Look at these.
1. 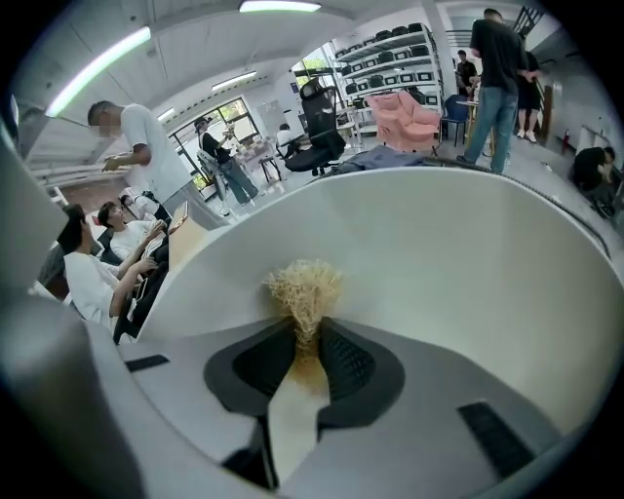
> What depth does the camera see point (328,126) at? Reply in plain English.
That's 1.17 m.
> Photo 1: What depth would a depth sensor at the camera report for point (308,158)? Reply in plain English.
I'd estimate 1.29 m.
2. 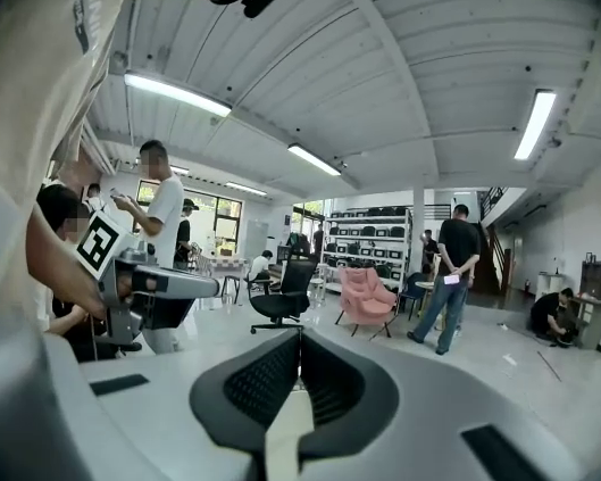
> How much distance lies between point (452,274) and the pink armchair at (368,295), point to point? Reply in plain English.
Around 1.16 m, point to point.
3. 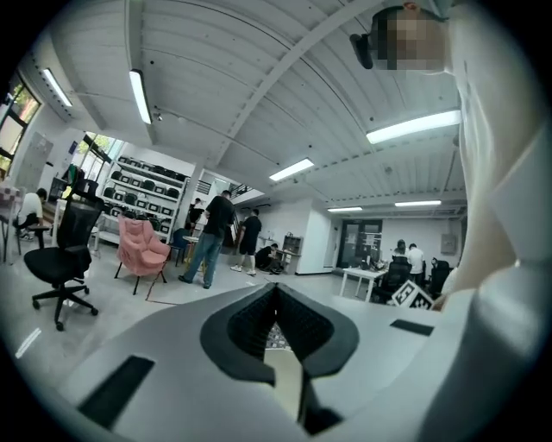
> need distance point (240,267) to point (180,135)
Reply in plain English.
Looks like 3.70 m.
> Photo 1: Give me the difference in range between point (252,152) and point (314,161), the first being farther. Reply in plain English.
Point (252,152) sits 0.77 m further back.
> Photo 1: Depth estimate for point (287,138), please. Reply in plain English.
2.64 m from the camera.
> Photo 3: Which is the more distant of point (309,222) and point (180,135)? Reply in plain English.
Point (309,222), by depth.
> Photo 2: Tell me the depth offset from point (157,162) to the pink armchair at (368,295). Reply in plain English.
by 1.45 m
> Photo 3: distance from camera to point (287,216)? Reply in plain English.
Point (287,216) sits about 5.18 m away.
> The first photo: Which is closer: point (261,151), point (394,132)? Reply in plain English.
Point (394,132) is nearer.
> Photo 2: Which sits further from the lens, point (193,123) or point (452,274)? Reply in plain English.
Point (193,123) is the farther one.
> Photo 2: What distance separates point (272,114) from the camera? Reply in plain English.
Approximately 2.11 m.
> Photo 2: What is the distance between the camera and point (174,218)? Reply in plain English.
It's about 0.98 m away.
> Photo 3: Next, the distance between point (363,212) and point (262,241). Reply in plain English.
My estimate is 4.46 m.
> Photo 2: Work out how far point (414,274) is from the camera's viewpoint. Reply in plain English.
Close to 2.92 m.
